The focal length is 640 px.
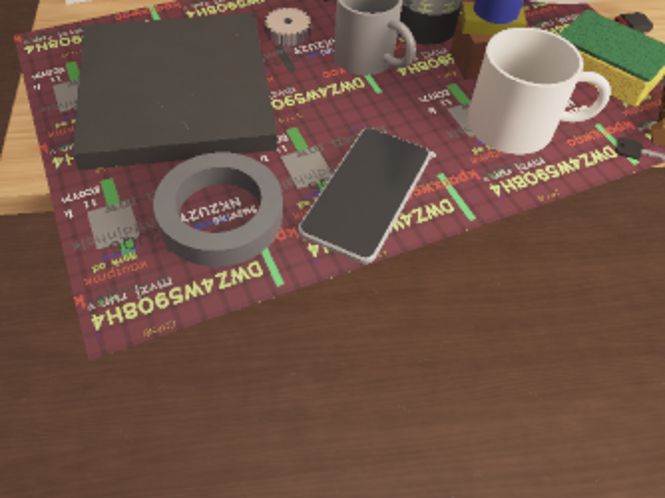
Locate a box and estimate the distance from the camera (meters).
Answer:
[172,92], 0.636 meters

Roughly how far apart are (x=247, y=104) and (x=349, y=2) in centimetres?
17.5

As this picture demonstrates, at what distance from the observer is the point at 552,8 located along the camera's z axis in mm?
796

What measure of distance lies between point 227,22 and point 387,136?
0.24 metres

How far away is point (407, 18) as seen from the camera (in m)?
0.72

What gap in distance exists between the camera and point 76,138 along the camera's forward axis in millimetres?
592

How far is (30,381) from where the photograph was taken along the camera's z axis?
4.798 feet

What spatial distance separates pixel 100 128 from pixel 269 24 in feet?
0.79

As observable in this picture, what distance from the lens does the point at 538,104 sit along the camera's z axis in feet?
1.94

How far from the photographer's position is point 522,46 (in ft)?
2.10

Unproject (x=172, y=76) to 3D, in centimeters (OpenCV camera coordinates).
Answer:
(-16.6, -18.0, 65.0)

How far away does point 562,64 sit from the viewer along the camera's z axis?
62.9cm

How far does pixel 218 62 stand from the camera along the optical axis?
66.7 centimetres

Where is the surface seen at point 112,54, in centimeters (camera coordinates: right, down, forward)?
(-23.5, -20.9, 66.6)
